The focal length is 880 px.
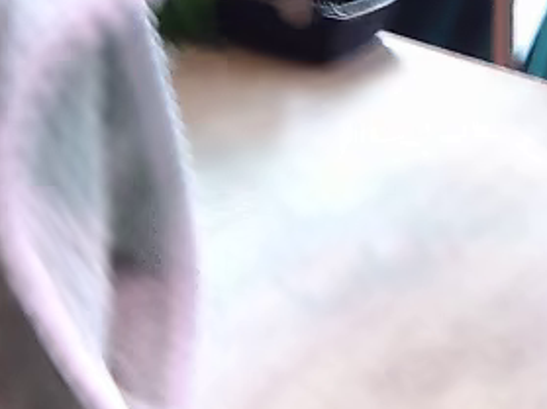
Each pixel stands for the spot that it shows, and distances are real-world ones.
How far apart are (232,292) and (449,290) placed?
10.4 cm

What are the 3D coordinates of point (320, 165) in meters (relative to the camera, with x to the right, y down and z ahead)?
(0.027, -0.023, 0.534)

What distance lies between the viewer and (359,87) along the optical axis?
66.4 cm

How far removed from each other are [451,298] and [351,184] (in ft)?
0.376

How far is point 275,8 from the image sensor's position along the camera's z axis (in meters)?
0.669

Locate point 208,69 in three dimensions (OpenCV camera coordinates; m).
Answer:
(-0.047, -0.098, 0.654)

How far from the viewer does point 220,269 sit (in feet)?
1.350

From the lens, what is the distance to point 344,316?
39.3 centimetres

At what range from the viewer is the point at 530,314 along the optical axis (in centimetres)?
42.0

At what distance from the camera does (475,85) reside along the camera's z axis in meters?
0.698

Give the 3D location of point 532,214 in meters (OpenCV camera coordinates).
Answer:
(0.140, 0.007, 0.515)

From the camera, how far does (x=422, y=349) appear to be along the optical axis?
38.1cm

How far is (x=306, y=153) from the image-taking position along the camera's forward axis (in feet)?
1.789

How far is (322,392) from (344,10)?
40.2 centimetres

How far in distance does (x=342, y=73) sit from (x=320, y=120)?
103 mm

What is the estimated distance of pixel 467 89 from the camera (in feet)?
2.267
